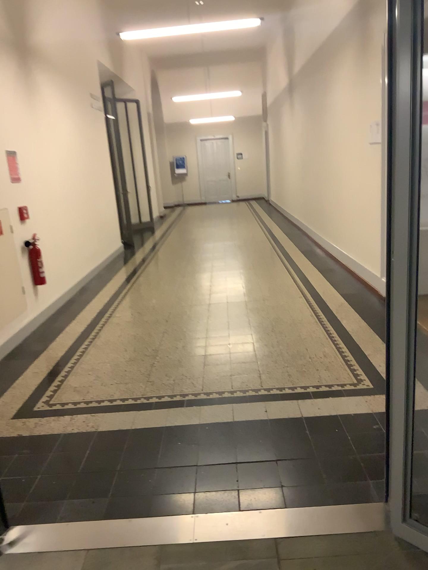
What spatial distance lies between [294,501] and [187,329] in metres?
2.40

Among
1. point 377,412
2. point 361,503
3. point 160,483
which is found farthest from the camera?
point 377,412

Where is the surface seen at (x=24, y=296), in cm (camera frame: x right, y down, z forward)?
(-183, 17, 461)

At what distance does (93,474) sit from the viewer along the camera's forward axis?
2.39 metres

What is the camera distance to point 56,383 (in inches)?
137

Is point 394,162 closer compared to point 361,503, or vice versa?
point 394,162

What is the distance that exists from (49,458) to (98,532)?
70cm

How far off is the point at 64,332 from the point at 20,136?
1992 mm

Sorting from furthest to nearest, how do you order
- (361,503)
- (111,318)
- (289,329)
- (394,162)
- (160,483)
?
(111,318), (289,329), (160,483), (361,503), (394,162)

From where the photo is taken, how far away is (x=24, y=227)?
4.68m

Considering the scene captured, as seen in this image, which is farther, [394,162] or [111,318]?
[111,318]

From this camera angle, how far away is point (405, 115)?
1474 mm

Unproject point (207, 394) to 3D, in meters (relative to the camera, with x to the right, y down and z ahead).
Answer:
(-0.04, 0.76, 3.13)

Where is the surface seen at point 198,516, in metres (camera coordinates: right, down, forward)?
(-0.06, 1.01, 2.02)

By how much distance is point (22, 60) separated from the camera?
4.77m

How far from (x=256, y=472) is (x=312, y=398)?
2.63ft

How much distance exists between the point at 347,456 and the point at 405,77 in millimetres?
1755

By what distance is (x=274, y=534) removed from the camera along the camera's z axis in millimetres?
1907

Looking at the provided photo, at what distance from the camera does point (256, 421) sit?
9.14 ft

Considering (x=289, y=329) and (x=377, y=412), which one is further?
(x=289, y=329)

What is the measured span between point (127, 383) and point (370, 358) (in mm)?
1776

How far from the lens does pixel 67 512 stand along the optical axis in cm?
214

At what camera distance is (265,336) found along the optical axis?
409cm
